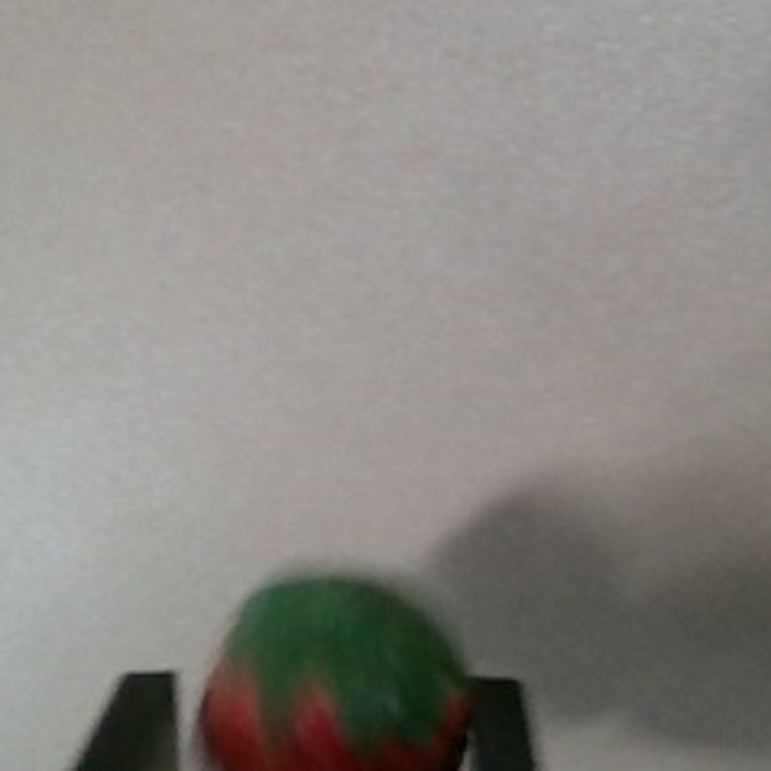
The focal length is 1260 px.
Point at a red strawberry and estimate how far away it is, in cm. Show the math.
Position in the image: (338, 694)
Endpoints: (215, 667), (454, 767)
Size in the image = √((454 − 215)² + (767 − 667)²) = 259 px
True size ≈ 2.9 cm
Distance = focal length × true size / size in the image = 1260 × 2.9 / 259 = 14.1 cm
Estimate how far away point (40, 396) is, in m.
0.217
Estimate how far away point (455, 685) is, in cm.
14.0
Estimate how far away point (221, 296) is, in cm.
18.9
